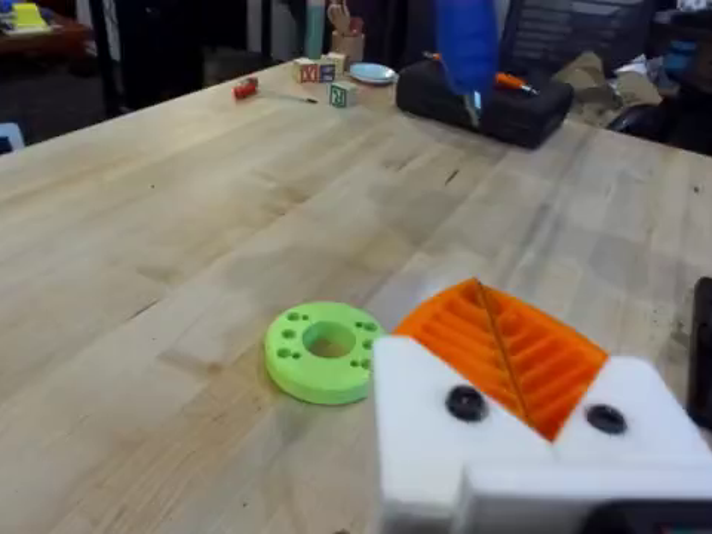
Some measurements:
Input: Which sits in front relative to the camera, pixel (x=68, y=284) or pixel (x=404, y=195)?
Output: pixel (x=68, y=284)
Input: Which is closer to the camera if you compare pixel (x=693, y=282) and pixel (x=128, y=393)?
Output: pixel (x=128, y=393)
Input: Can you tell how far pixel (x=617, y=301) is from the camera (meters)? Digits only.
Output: 0.494
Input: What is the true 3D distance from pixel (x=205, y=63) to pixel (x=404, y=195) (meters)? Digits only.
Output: 2.264
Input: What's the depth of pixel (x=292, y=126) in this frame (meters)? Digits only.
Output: 0.743
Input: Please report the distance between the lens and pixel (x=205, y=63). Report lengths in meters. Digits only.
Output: 2.556
